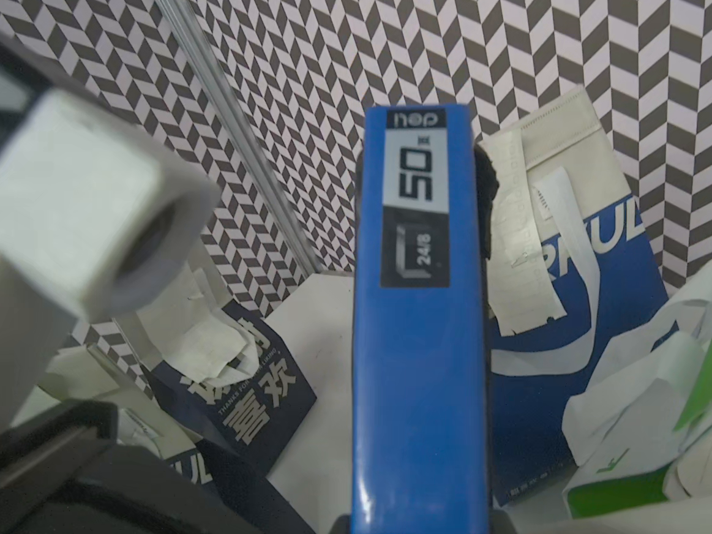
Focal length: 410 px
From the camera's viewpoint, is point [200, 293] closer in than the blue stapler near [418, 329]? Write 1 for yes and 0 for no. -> 0
